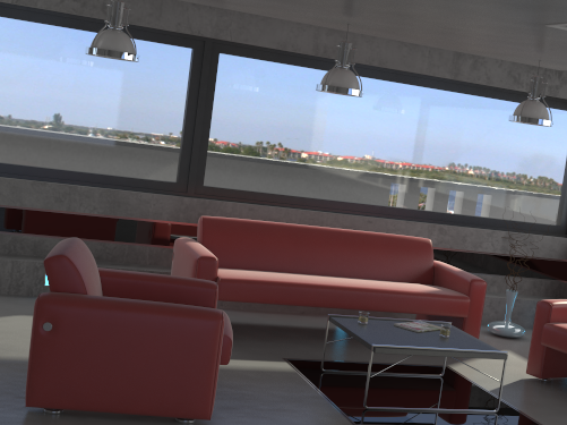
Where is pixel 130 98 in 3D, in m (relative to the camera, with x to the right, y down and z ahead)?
(-1.39, -1.05, 9.48)

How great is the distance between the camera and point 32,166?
30.6ft

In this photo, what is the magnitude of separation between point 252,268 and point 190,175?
128 centimetres

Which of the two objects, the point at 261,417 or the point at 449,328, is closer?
the point at 261,417

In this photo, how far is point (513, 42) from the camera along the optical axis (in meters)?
7.61

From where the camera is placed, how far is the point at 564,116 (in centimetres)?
1072

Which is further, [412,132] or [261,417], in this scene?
[412,132]

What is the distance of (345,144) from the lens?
10.1 m

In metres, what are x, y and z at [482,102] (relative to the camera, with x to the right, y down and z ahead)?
(2.09, -1.16, 10.44)

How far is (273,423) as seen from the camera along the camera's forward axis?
6053 mm

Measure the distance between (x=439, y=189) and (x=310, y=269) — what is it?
6.91ft

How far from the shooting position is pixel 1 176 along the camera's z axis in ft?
30.1

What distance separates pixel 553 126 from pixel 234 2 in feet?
14.4

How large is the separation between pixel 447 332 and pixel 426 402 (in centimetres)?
56

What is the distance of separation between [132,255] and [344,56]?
2855 millimetres

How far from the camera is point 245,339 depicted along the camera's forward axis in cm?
826

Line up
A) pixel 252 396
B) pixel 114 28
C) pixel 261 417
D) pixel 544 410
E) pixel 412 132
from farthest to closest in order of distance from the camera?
1. pixel 412 132
2. pixel 114 28
3. pixel 544 410
4. pixel 252 396
5. pixel 261 417

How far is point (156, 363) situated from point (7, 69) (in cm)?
434

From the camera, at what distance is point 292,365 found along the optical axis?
24.8ft

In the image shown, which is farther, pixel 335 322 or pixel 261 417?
pixel 335 322

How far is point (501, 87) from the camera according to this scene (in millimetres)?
10360

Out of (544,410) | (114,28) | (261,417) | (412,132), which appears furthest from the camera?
(412,132)

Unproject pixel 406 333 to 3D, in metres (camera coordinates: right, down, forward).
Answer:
(0.88, 0.87, 7.11)
